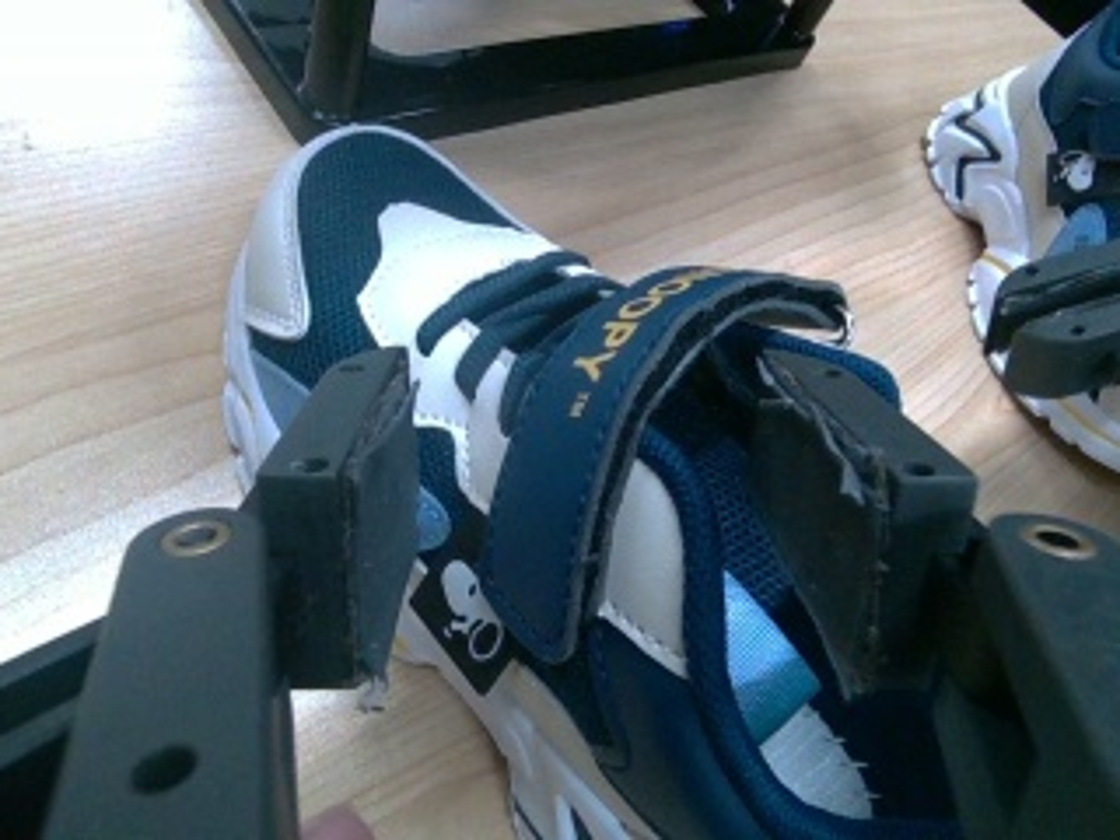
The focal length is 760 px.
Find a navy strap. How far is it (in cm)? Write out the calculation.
Position in the image: (624, 355)
Edge pixels: (488, 592), (752, 275)
Size in the image = √((752 − 488)² + (592 − 275)²) = 413 px
True size ≈ 6.2 cm
Distance = focal length × true size ÷ size in the image = 760 × 6.2 ÷ 413 = 11.4 cm
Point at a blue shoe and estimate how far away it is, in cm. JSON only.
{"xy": [1062, 148], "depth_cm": 29.2}
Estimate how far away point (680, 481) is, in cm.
10.4
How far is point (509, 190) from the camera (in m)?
0.258
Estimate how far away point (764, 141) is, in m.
0.327
